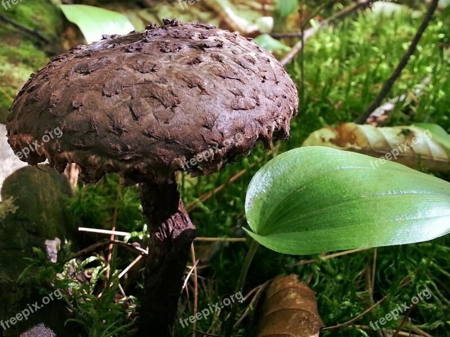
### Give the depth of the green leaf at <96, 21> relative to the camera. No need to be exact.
roughly 232 mm

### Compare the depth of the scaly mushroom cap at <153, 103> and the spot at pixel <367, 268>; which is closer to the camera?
the scaly mushroom cap at <153, 103>

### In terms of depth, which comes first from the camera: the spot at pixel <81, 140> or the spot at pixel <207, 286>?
the spot at pixel <81, 140>

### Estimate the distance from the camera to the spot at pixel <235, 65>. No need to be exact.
roughly 164 mm

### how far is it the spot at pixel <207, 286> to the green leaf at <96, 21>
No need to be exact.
roughly 122 mm

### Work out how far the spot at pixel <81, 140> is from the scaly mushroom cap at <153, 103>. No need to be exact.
roughly 23 mm

